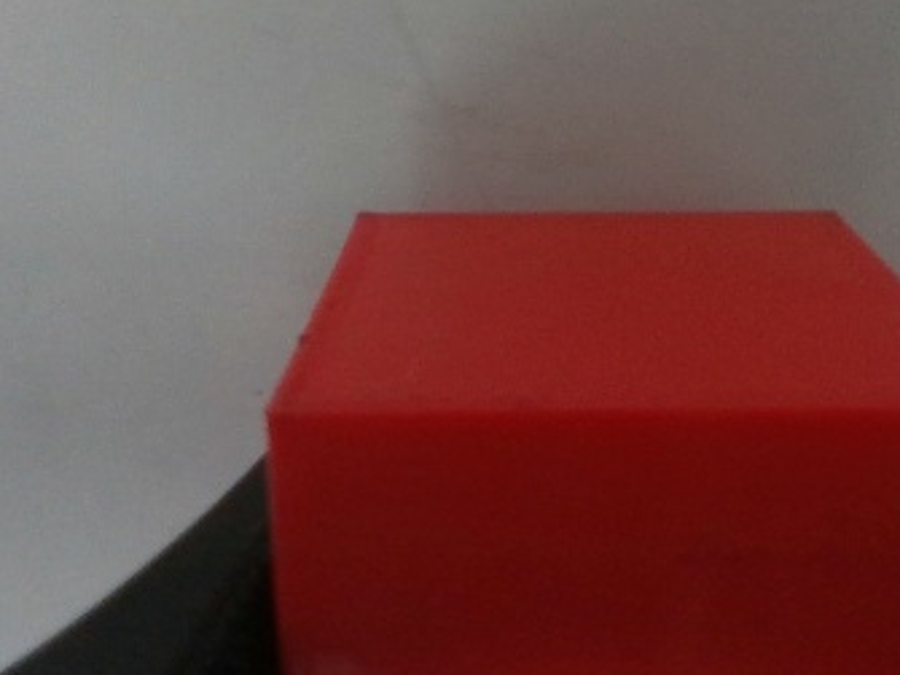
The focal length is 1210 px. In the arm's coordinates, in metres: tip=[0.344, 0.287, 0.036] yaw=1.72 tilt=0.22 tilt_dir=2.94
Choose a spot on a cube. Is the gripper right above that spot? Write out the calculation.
Cube: pixel (638, 450)
Spot straight below the gripper: (575, 491)
Gap right in the picture ≈ -0.002 m
Gap up in the picture ≈ 0.023 m
Picture right, in the arm's axes = (cos(yaw), sin(yaw)) = (cos(1.72), sin(1.72)) = (-0.149, 0.989)
Picture up, in the arm's axes = (-sin(yaw), cos(yaw)) = (-0.989, -0.149)
Move = gap right · picture right + gap up · picture up = -0.002 · (-0.149, 0.989) + 0.023 · (-0.989, -0.149) = (-0.022, -0.005) m
New position = tip + move = (0.344, 0.287) + (-0.022, -0.005) = (0.322, 0.282) m
Length of the move = √((-0.022)² + (-0.005)²) = 0.023 m
Lined up (within 0.02 m)? 0.023 ≥ 0.02, so no
